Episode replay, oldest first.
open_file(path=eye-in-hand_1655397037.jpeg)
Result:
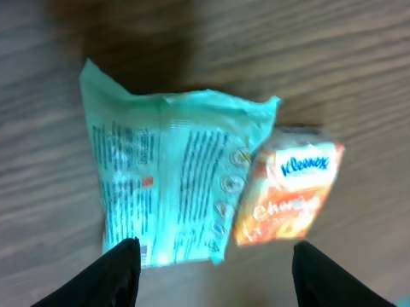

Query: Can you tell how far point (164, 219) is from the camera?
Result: 140 mm
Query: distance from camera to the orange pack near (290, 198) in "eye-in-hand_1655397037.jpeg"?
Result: 156 mm
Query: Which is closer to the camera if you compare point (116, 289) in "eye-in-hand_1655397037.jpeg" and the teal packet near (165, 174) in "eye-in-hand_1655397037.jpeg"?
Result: point (116, 289) in "eye-in-hand_1655397037.jpeg"
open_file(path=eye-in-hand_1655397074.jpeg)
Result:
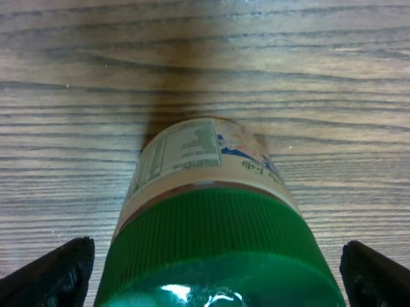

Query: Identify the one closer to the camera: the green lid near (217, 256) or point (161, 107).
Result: the green lid near (217, 256)
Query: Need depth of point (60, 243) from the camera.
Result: 159 mm
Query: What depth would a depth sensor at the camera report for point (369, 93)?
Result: 131 mm
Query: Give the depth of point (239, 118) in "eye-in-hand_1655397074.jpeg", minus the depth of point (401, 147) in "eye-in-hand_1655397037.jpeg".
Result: -72 mm
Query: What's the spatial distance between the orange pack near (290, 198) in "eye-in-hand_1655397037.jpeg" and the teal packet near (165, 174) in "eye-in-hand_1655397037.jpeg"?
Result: 75 mm
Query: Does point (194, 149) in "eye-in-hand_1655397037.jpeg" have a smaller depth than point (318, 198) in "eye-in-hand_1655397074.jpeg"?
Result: yes
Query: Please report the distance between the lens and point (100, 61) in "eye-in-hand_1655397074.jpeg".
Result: 118 mm
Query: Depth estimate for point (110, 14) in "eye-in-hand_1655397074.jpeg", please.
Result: 110 mm
